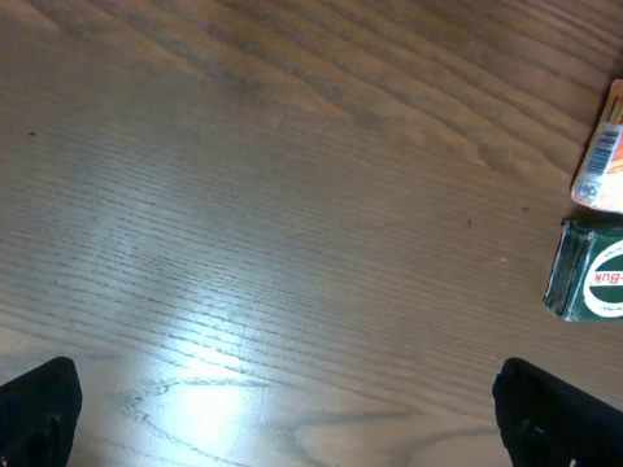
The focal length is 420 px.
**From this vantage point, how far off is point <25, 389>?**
about 74mm

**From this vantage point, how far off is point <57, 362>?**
about 86mm

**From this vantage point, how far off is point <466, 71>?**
about 248mm

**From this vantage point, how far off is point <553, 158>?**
about 273mm

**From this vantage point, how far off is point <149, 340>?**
about 268mm

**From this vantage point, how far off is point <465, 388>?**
about 318mm

